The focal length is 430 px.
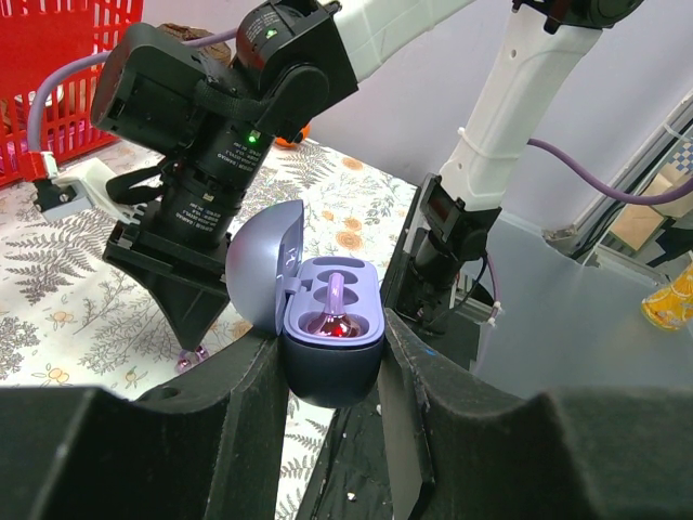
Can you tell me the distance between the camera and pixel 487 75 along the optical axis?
2.229ft

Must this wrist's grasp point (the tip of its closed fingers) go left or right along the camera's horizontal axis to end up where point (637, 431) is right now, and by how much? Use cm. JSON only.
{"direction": "right", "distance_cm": 2.4}

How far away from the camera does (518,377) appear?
0.509m

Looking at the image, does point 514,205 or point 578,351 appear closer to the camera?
point 578,351

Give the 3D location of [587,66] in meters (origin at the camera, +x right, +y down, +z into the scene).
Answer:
(0.376, -0.297, 0.633)

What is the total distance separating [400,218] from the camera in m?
0.682

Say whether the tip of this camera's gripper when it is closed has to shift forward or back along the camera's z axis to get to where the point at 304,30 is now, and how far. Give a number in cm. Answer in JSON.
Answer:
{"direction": "forward", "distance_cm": 11.0}

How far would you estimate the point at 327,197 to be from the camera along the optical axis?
26.02 inches

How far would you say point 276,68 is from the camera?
10.54 inches

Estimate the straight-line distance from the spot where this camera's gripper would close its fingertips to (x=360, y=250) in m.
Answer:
0.446

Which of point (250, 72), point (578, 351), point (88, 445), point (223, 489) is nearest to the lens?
point (88, 445)

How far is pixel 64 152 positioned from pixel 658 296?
89.0cm

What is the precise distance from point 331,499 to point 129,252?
0.254 m

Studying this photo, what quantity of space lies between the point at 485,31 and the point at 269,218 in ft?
2.224

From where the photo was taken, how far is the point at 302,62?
269 millimetres

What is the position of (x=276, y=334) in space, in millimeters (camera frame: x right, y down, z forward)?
(-16, 18, 112)

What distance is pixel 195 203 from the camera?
1.001ft

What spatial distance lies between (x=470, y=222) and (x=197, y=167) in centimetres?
30.6

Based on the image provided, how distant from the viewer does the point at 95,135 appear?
552mm

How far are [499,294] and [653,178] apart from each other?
32.0cm

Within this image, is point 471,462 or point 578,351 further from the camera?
point 578,351

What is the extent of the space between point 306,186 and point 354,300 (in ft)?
1.831

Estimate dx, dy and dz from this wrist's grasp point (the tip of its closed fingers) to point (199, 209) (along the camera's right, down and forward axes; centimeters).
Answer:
(-9.9, -5.7, 15.9)

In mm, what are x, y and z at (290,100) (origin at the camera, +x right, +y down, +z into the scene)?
(-31, -106, 274)

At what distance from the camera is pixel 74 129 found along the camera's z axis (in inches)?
20.28

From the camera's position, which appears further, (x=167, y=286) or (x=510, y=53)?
(x=510, y=53)

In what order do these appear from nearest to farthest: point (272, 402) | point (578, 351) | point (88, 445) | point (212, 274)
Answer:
point (88, 445), point (272, 402), point (212, 274), point (578, 351)
